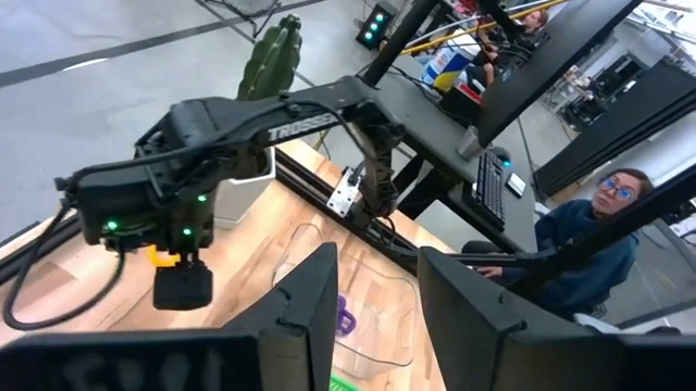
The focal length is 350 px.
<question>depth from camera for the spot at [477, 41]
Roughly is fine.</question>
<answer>Roughly 113 cm.</answer>
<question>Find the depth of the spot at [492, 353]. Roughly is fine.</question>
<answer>Roughly 6 cm.</answer>
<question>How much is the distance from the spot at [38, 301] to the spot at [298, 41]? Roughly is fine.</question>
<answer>Roughly 47 cm.</answer>
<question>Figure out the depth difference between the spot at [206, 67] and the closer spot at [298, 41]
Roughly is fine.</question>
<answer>Roughly 189 cm.</answer>
